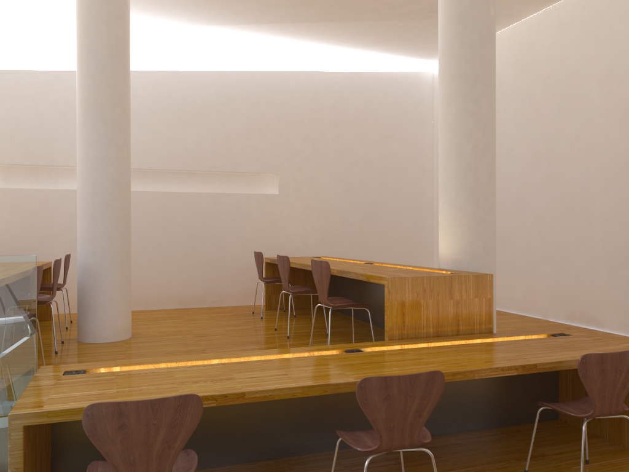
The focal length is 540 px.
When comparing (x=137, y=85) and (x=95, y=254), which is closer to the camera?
(x=95, y=254)

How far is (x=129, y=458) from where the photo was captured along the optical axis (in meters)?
1.83

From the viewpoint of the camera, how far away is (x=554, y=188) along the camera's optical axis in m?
5.42

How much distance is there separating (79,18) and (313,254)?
377cm

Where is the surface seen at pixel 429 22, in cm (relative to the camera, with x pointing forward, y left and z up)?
(595, -125, 233)

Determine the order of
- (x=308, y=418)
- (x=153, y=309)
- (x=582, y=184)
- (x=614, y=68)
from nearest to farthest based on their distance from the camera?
(x=308, y=418) → (x=614, y=68) → (x=582, y=184) → (x=153, y=309)

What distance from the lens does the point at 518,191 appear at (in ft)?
19.4

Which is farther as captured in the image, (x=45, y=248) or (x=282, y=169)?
(x=282, y=169)

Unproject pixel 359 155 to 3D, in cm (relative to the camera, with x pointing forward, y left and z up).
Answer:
(721, -59, 107)

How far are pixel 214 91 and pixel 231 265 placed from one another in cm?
212

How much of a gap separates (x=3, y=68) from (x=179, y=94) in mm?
1882

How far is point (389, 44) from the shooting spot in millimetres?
6728

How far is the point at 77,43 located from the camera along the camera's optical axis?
448cm

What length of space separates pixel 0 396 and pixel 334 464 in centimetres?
139

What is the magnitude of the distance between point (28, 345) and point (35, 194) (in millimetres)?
3988

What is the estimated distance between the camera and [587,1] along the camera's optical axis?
5.03 m

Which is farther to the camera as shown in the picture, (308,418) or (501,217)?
(501,217)

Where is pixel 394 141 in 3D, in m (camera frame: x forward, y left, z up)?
(7.37, -1.08, 1.28)

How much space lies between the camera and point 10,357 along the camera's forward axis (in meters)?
2.22

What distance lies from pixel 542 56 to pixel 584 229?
185 centimetres

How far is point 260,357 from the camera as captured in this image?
9.43ft

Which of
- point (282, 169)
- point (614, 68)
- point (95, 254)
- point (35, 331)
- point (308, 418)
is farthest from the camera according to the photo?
point (282, 169)

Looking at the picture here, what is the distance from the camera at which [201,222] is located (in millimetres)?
6547
